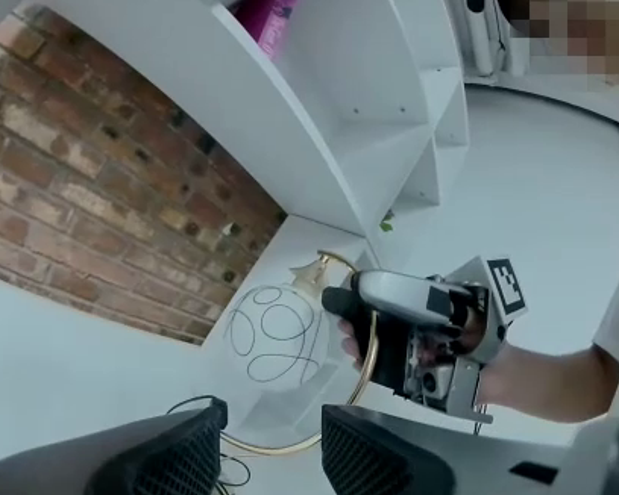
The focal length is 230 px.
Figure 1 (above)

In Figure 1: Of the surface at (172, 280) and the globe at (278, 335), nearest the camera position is the globe at (278, 335).
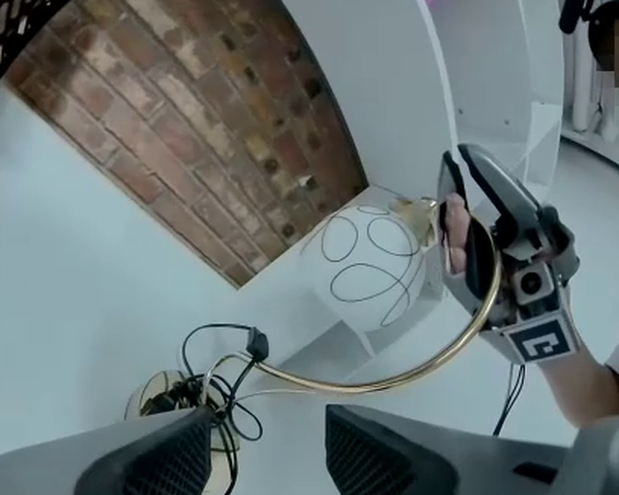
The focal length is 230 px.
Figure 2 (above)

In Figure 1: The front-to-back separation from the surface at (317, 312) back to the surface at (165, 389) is 123 millimetres.
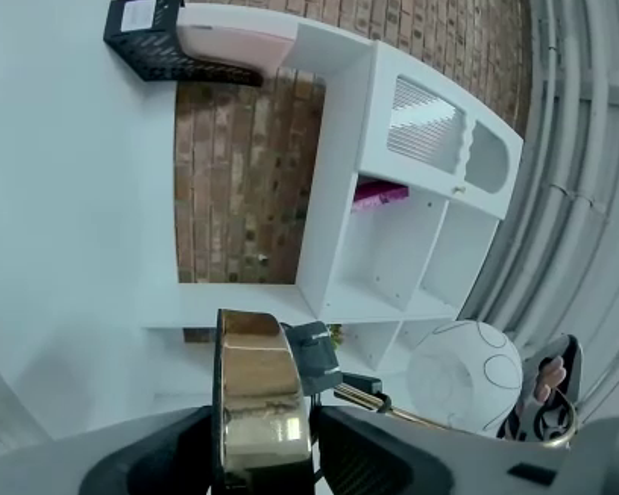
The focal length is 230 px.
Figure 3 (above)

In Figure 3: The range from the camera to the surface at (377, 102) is 475 millimetres.
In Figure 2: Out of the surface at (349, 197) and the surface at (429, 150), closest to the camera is the surface at (429, 150).
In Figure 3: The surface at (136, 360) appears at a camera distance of 446 millimetres.
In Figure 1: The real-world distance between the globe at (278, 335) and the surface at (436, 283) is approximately 148 millimetres.
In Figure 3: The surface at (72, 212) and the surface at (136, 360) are 423 millimetres apart.
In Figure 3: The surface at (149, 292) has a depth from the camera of 589 millimetres.
